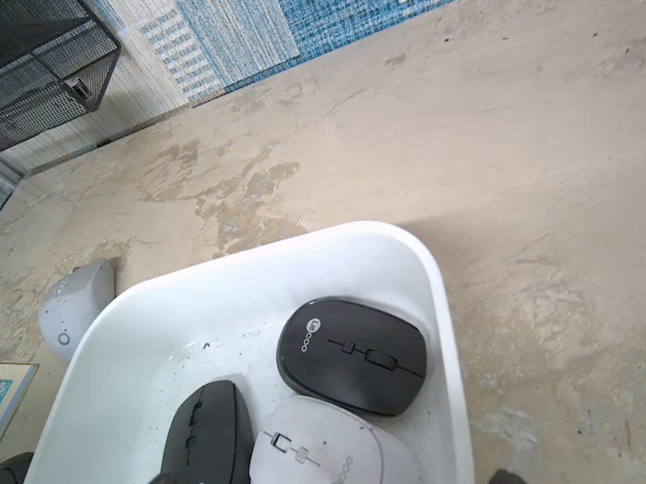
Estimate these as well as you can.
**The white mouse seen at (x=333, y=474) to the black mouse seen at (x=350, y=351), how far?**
6.2 centimetres

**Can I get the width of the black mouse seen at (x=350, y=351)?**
5.8 centimetres

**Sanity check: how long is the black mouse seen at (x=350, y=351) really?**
9.3 centimetres

